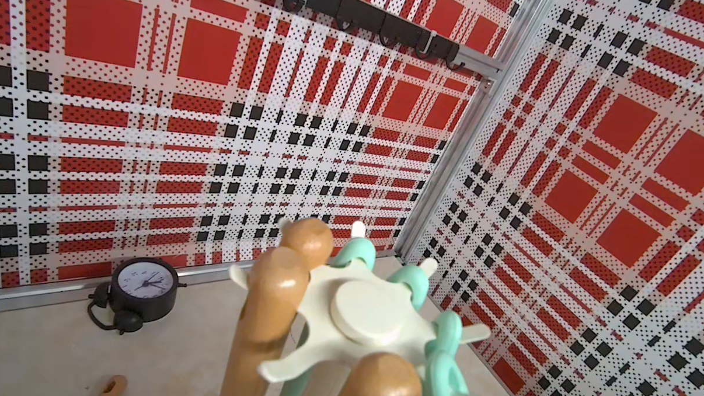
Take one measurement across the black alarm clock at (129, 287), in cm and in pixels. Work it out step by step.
Real size ≈ 8.6 cm
Edge pixels: (118, 266), (147, 321)
Size in the image = √((147 - 118)² + (321 - 266)²) = 62 px
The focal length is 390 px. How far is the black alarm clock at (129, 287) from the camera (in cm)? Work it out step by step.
Depth = focal length · real size / size in the image = 390 · 8.6 / 62 = 54.1 cm
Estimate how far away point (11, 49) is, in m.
0.395
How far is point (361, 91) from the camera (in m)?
0.675
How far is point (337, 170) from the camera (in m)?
0.770
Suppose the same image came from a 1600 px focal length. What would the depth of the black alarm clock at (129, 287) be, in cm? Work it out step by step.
Depth = focal length · real size / size in the image = 1600 · 8.6 / 62 = 221.9 cm
